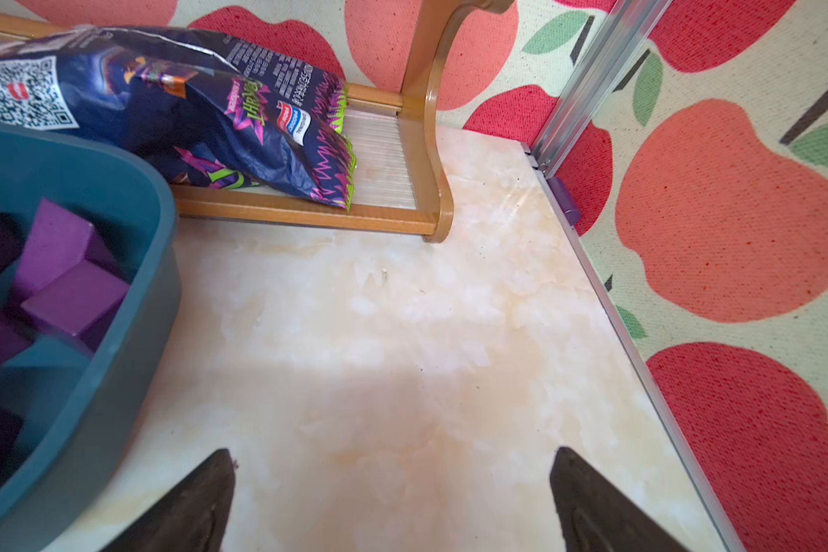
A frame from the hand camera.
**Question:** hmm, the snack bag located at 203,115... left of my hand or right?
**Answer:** left

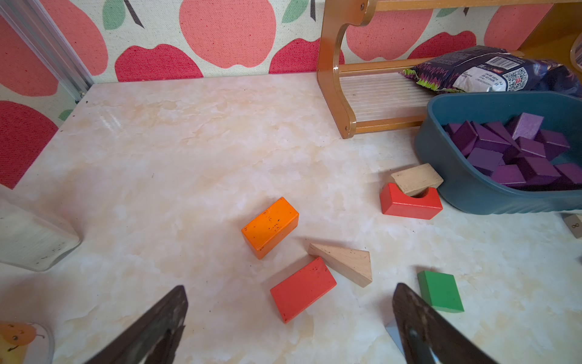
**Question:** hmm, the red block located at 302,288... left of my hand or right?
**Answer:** right

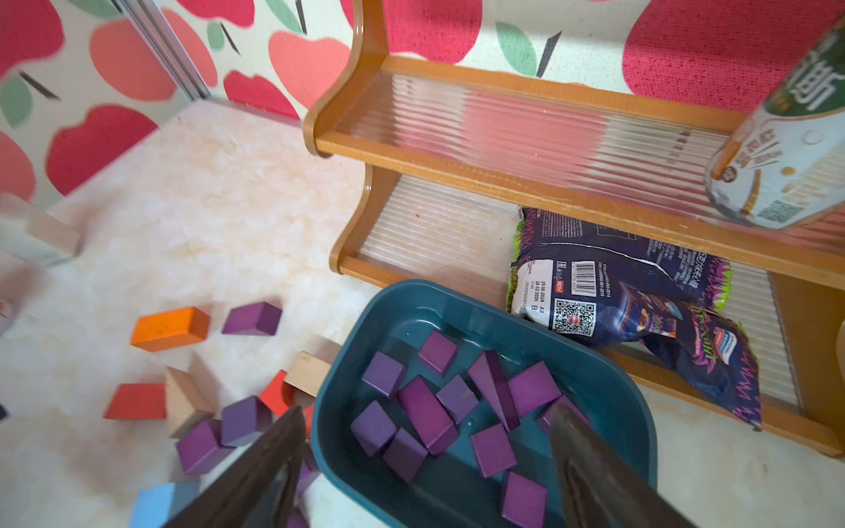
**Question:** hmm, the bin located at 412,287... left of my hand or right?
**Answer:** left

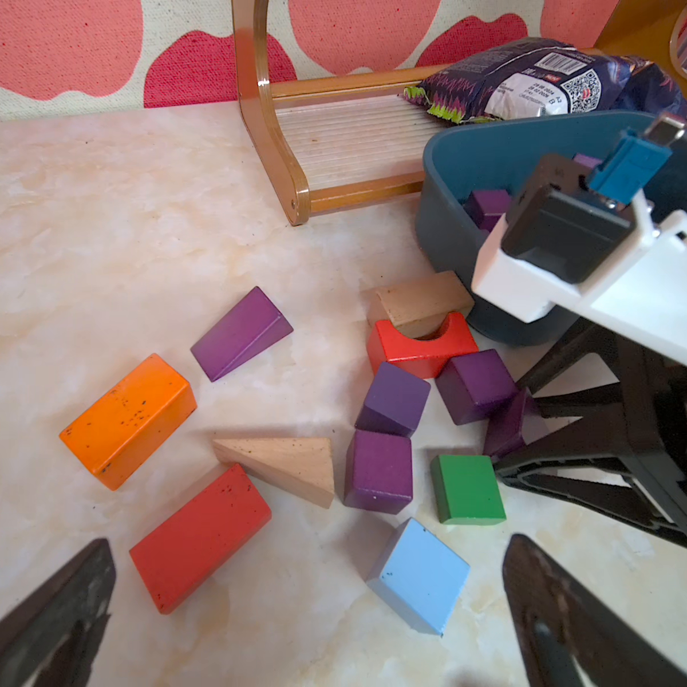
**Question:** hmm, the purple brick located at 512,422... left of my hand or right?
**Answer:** right

